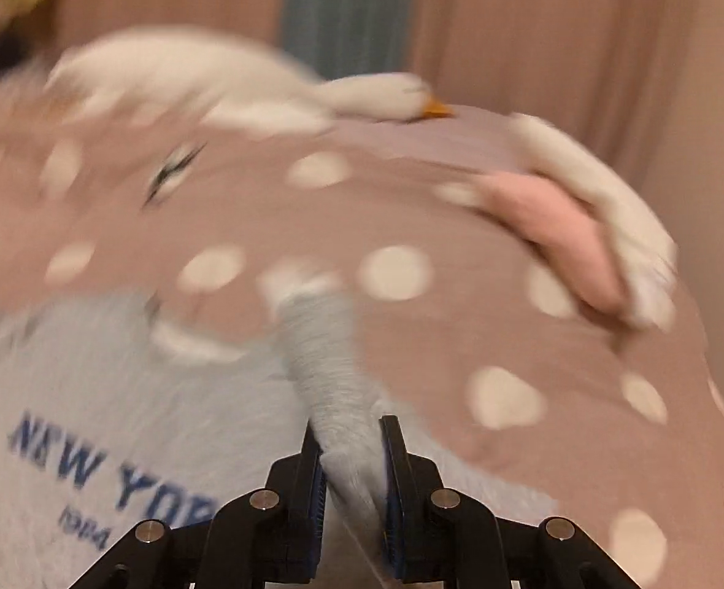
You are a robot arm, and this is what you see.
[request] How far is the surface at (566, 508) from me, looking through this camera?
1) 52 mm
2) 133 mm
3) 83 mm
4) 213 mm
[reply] 4
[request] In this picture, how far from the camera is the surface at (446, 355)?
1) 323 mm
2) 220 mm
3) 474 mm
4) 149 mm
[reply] 1
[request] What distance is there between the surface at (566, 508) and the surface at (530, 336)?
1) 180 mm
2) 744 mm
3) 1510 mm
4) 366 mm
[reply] 1
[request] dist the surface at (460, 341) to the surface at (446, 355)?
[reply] 25 mm
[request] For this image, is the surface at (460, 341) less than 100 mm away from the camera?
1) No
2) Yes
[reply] 1
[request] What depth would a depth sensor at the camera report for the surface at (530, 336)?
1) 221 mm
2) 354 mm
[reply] 2
